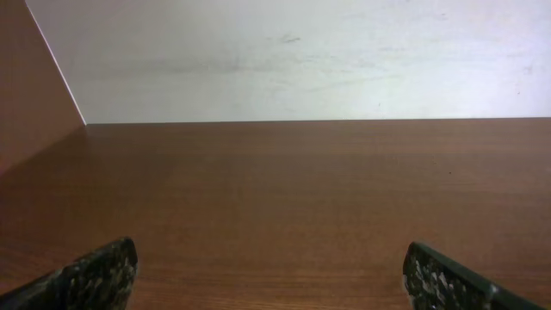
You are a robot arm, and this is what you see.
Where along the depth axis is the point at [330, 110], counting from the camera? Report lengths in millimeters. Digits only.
607
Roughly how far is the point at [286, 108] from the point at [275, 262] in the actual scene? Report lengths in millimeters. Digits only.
383
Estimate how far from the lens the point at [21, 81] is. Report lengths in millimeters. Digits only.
543
